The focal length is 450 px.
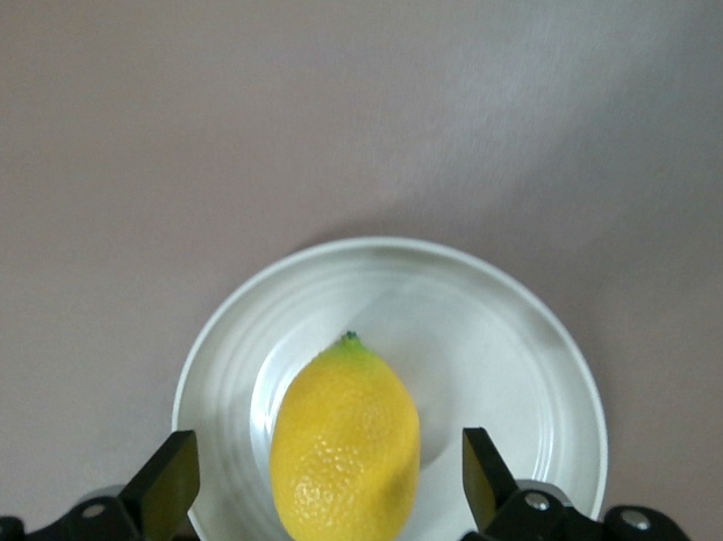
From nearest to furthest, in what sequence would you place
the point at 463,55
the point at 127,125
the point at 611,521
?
the point at 611,521 < the point at 463,55 < the point at 127,125

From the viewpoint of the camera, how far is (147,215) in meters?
0.234

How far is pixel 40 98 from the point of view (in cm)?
23.3

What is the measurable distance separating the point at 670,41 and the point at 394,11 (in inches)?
4.80

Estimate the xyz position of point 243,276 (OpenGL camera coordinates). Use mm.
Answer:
(-61, -3, -232)

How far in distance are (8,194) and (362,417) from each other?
0.225m

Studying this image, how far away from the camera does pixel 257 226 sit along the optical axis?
22.8 cm

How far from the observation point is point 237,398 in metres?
0.229

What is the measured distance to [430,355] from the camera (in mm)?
216

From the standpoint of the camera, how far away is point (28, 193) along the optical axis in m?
0.240

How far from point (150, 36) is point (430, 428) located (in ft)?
0.787

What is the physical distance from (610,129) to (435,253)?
97 millimetres

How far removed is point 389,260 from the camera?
0.724 feet

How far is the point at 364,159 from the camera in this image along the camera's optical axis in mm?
217

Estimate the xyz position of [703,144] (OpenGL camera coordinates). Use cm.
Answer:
(15.2, 5.6, -19.9)

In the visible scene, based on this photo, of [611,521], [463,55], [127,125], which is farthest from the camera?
[127,125]

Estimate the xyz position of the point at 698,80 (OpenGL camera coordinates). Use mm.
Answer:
(148, 83, -196)

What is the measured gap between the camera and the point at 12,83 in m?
0.234

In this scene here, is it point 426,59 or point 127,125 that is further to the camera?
point 127,125

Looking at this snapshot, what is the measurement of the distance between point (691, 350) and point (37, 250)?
0.337 meters

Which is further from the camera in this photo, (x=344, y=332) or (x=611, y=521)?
(x=344, y=332)

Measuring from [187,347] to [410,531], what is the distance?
15.1cm
